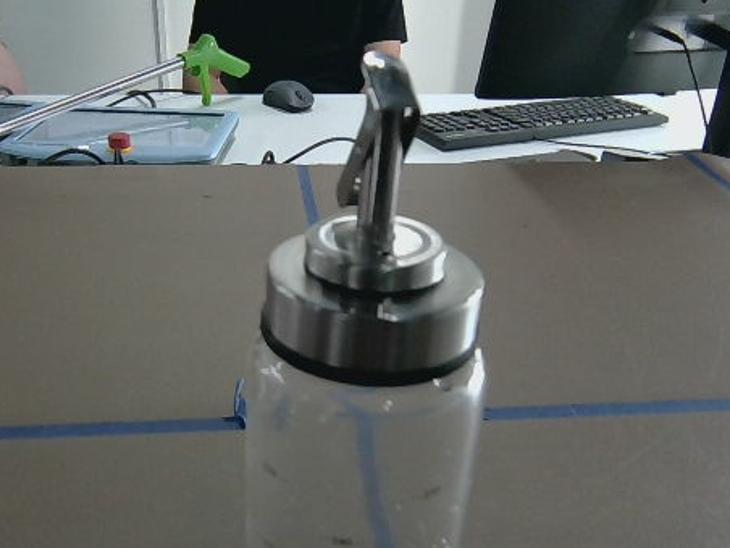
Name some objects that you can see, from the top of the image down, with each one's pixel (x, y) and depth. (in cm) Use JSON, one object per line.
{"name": "green plastic clamp", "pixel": [205, 54], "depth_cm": 125.4}
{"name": "black computer mouse", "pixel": [289, 96], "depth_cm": 129.9}
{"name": "black keyboard", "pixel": [525, 122], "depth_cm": 120.2}

